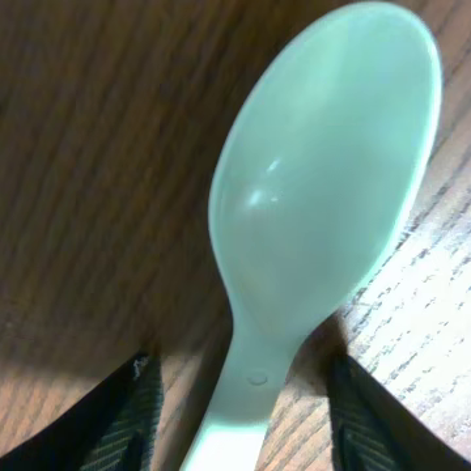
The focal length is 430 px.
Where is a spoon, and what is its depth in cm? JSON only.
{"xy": [329, 145], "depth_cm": 6.9}
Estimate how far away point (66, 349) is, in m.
0.10
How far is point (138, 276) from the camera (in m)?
0.09
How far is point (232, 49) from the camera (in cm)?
7.0
